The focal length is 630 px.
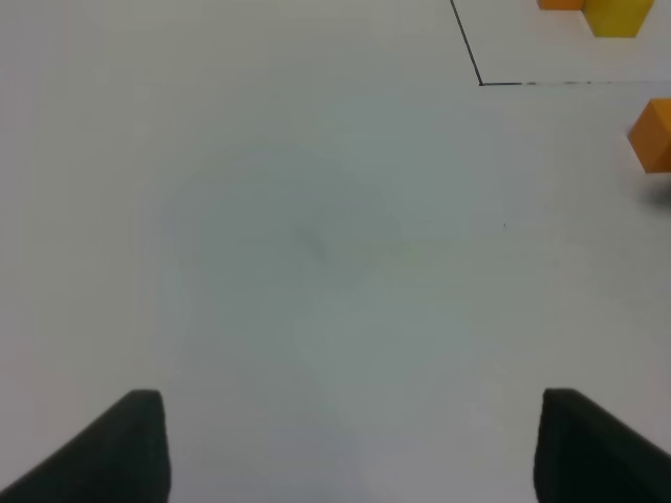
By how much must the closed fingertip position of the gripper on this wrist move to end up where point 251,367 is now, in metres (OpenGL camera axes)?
(-0.054, -0.033, -0.234)

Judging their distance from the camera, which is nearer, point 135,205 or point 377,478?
point 377,478

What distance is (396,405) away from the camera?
352 mm

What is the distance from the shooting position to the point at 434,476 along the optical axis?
332 millimetres

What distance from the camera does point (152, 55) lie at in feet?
1.639

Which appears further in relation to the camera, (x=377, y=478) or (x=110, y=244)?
(x=110, y=244)

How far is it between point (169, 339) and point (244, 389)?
53 mm

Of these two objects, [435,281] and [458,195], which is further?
[458,195]

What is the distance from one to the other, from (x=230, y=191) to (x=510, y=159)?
8.04 inches

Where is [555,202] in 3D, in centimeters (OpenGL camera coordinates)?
(15.0, 3.7, -44.7)

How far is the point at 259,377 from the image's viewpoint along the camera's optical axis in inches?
13.96

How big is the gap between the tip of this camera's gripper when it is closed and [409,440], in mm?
231

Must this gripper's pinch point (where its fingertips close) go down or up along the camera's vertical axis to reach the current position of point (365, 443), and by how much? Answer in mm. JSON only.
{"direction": "down", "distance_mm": 70}

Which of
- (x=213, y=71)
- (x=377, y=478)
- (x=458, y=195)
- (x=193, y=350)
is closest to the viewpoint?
(x=377, y=478)

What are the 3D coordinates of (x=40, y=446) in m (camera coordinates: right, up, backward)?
(-0.152, -0.096, -0.323)

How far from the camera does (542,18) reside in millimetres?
570

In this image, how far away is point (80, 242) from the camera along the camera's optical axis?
15.57 inches

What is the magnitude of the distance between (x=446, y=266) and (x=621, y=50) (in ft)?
0.953

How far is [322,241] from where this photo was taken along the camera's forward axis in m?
0.412

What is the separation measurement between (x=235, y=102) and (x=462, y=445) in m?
0.294

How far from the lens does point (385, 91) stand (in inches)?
19.62

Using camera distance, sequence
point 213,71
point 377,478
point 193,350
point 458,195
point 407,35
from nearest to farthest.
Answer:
point 377,478, point 193,350, point 458,195, point 213,71, point 407,35

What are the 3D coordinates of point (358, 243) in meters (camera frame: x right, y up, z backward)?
(0.011, 0.008, -0.413)

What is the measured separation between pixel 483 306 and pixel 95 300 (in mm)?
232

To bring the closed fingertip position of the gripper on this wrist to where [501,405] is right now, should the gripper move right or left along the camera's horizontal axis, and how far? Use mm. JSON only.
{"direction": "right", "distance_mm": 24}

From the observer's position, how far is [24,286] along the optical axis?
1.230ft

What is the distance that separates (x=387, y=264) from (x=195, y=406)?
14.6 centimetres
